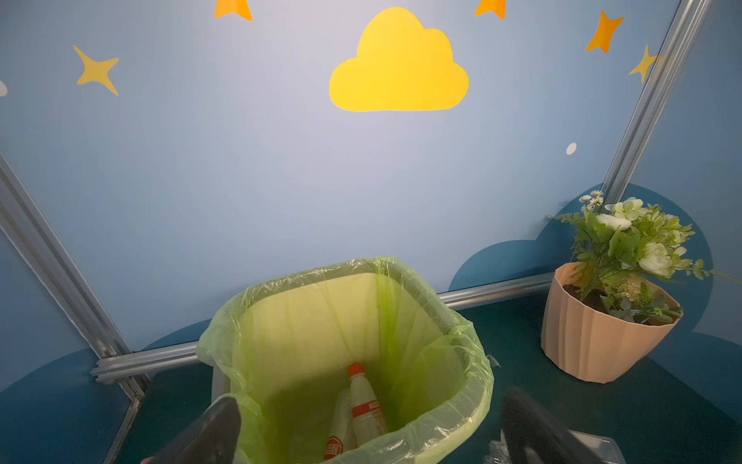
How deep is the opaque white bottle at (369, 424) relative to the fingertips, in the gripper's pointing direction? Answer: I'd say 0.194m.
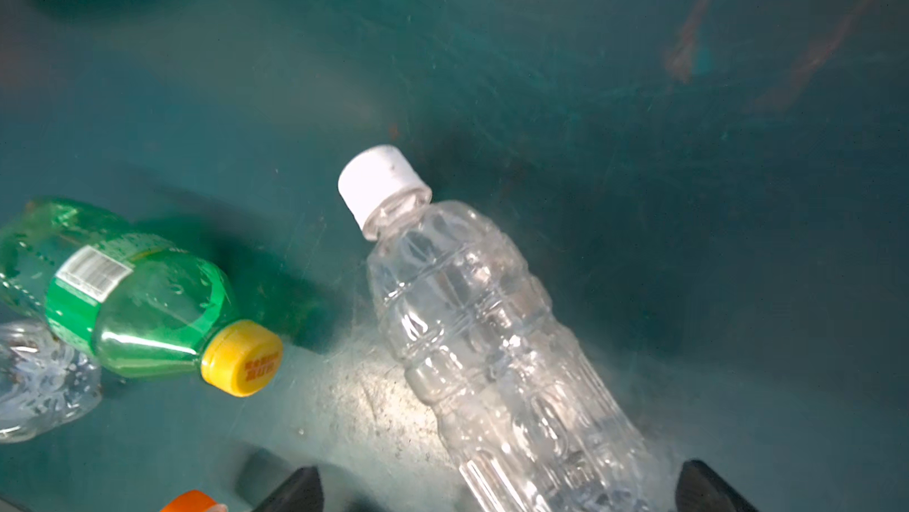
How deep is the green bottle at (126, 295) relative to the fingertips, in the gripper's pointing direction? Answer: I'd say 0.084m.
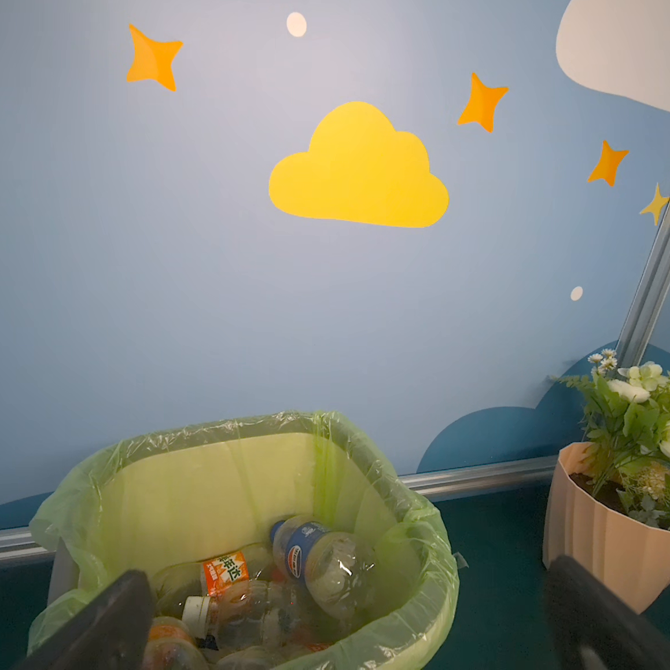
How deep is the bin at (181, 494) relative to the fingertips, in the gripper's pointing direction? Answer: I'd say 0.229m.
